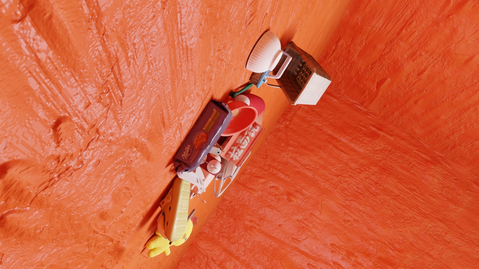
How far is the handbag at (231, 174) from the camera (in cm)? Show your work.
Opposite edges: (249, 151), (219, 196)
Real span across the line of sight ≈ 21.3 cm
Apparent span = √((249 - 219)² + (196 - 151)²) = 54 px
Focal length ≈ 340 px
Depth = focal length · real span / apparent span = 340 · 21.3 / 54 = 134.1 cm
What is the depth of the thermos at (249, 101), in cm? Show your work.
Opposite edges: (237, 95), (264, 110)
Real span across the line of sight ≈ 9.8 cm
Apparent span = √((264 - 237)² + (110 - 95)²) = 31 px
Depth = focal length · real span / apparent span = 340 · 9.8 / 31 = 107.5 cm
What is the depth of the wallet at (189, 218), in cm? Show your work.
Opposite edges: (195, 209), (171, 243)
Real span across the line of sight ≈ 14.0 cm
Apparent span = √((195 - 171)² + (243 - 209)²) = 42 px
Depth = focal length · real span / apparent span = 340 · 14.0 / 42 = 113.3 cm
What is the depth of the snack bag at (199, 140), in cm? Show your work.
Opposite edges: (225, 103), (180, 172)
Real span across the line of sight ≈ 20.4 cm
Apparent span = √((225 - 180)² + (172 - 103)²) = 82 px
Depth = focal length · real span / apparent span = 340 · 20.4 / 82 = 84.6 cm
